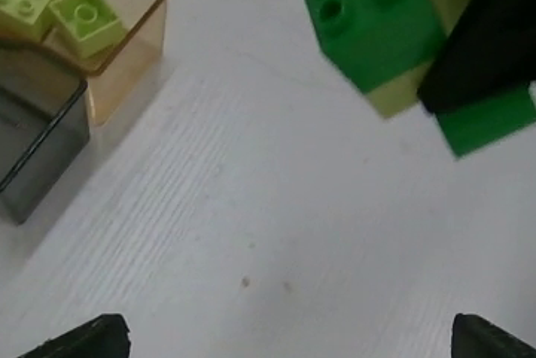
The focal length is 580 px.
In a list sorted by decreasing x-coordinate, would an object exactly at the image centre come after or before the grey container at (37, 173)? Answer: before
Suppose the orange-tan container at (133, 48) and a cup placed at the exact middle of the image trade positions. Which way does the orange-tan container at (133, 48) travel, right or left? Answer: right
